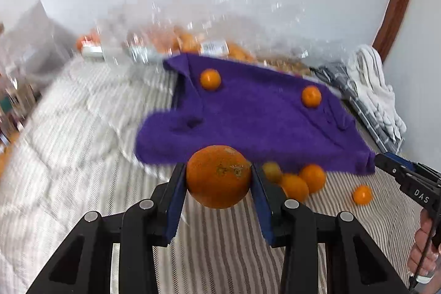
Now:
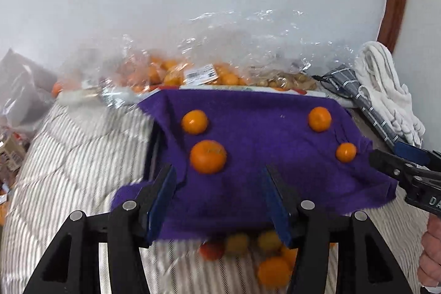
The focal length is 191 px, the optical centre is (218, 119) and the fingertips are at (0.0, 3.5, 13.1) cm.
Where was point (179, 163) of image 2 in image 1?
[197, 106]
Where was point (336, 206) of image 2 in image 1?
[320, 163]
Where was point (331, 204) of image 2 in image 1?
[316, 160]
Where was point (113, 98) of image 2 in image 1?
[139, 53]
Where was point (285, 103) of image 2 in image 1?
[284, 80]
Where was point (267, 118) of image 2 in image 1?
[268, 89]
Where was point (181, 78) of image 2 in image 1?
[198, 48]
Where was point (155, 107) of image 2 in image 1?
[178, 62]
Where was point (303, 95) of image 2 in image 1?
[299, 78]
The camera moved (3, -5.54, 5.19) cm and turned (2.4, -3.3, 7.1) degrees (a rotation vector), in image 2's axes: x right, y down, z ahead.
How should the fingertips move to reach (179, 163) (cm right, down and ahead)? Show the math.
In image 1: (197, 106)
Lens distortion: small
With the camera's turn undone = (197, 106) rotated by (-2.4, 3.3, -7.1) degrees = (207, 116)
Parallax in y = 116 - 163 = -47 px
Pixels from centre = 116 - 119 = -3 px
Depth = (focal length × move down - pixels from centre × move ahead) / parallax = (191 × (-5.54) - (-3) × 5.19) / (-47) = (-1058.14 - (-15.57)) / (-47) = -1042.57 / (-47) = 22.2 cm
Right of the camera ≈ -4.6 cm
Down from the camera ≈ 5.3 cm
From the fingertips = (right, down, depth) - fingertips = (-4.6, 5.3, 22.2) - (0.0, 3.5, 13.1) = (-4.6, 1.8, 9.1) cm
Would closing now pinch that exact spot? no
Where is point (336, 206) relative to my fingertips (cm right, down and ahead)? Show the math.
In image 1: (320, 163)
Lens distortion: too large to triangulate
Estimated depth ≈ 16.4 cm
Right of the camera ≈ 13.0 cm
Down from the camera ≈ 9.5 cm
From the fingertips = (right, down, depth) - fingertips = (13.0, 9.5, 16.4) - (0.0, 3.5, 13.1) = (13.0, 6.0, 3.3) cm
Would closing now pinch that exact spot? no
